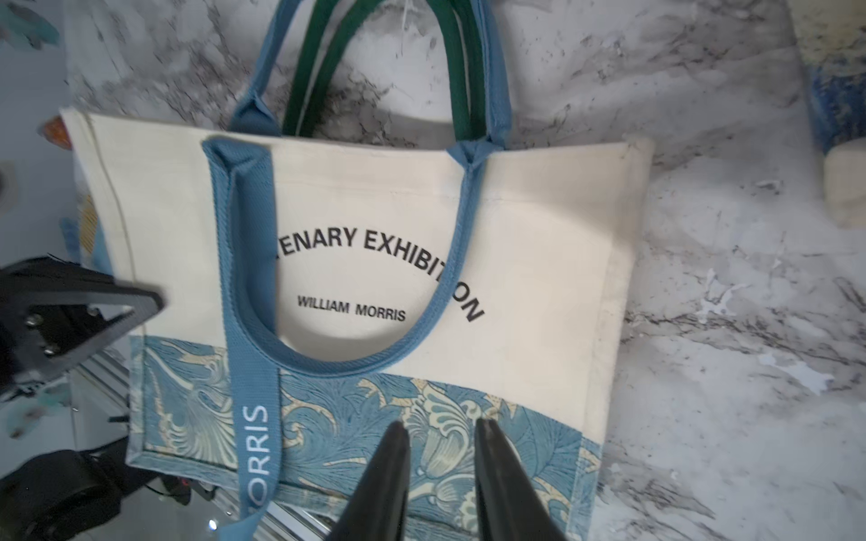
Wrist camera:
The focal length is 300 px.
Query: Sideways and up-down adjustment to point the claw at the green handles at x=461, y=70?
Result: 1.6 cm to the right / 10.8 cm up
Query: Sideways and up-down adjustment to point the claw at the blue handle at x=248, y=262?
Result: 12.5 cm to the left / 0.2 cm up
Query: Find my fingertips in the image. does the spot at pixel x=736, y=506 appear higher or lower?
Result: lower
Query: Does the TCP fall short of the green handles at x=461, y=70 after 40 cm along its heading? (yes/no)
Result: no
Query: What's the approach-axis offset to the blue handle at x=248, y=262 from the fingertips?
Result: approximately 11.8 cm
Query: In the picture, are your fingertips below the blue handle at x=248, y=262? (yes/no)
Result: yes
